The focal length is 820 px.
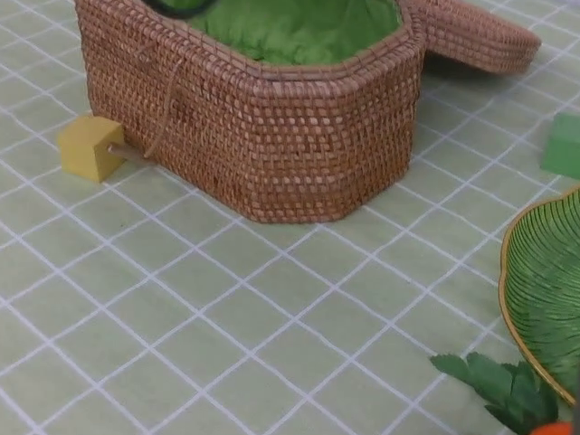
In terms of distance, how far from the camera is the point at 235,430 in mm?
459

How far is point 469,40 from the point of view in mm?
640

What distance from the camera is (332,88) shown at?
0.51 metres

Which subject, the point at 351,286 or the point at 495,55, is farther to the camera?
the point at 495,55

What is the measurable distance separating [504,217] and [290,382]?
21.9 cm

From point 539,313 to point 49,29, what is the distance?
1.722ft

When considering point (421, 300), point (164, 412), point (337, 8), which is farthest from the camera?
point (337, 8)

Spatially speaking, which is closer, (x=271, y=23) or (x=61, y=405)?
(x=61, y=405)

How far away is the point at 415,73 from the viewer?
0.56 m

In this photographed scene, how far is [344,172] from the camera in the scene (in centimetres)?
55.7

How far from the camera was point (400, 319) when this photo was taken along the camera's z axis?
524 mm

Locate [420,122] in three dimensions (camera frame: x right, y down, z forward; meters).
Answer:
(0.110, -0.080, 0.688)

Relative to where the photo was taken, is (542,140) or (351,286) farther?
(542,140)

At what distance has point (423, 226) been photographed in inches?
23.24

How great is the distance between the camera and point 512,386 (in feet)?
1.50

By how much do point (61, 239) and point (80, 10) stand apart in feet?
0.53

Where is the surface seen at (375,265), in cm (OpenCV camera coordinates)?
(5.8, 3.3, 56.0)

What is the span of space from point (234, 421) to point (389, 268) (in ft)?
0.52

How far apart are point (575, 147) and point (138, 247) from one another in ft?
1.10

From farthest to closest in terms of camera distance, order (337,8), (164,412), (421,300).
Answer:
(337,8)
(421,300)
(164,412)

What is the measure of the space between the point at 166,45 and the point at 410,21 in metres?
0.17

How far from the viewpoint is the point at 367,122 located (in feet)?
1.78

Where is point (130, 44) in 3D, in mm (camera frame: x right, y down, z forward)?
(-108, -117, 555)
